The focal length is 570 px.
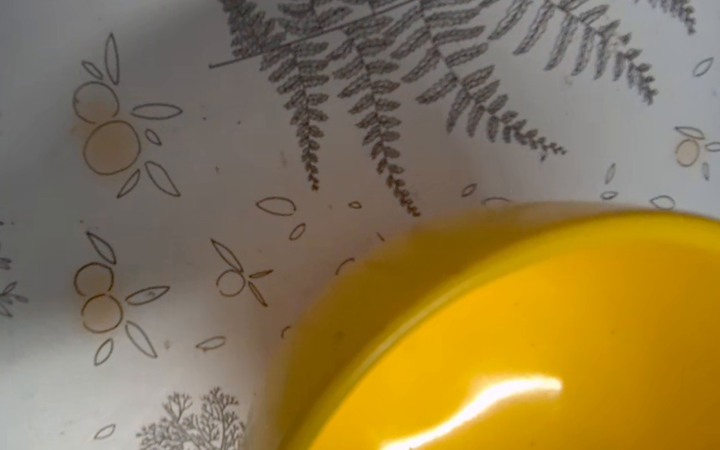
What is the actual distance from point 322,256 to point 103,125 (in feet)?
0.202

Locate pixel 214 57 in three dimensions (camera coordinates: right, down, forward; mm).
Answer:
(-34, -36, 126)

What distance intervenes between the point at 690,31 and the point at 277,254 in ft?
0.412

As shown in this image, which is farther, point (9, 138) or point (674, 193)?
point (674, 193)

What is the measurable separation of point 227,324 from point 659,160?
12.7 centimetres

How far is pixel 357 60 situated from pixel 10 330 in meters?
0.102

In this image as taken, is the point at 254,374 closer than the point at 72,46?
No

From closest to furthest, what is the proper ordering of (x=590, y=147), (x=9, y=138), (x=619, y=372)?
(x=9, y=138) → (x=619, y=372) → (x=590, y=147)

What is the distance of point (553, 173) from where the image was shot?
16.8cm

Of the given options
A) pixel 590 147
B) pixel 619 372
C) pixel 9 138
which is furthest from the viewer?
pixel 590 147

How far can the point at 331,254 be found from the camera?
147 millimetres

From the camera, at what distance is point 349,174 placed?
145 mm

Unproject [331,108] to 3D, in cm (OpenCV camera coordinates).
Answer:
(-0.8, -2.7, 13.9)

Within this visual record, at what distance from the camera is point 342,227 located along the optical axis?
0.147 m

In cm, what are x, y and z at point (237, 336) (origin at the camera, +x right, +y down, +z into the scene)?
(-3.2, 2.6, 14.2)

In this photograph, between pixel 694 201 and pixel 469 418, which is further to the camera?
pixel 694 201

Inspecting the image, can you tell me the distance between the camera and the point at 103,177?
4.75 inches

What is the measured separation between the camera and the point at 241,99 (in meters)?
0.130

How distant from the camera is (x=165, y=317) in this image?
0.437 ft

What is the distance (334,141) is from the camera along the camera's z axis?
0.141 metres

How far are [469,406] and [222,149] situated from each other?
0.083 metres

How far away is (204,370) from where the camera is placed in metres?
0.140
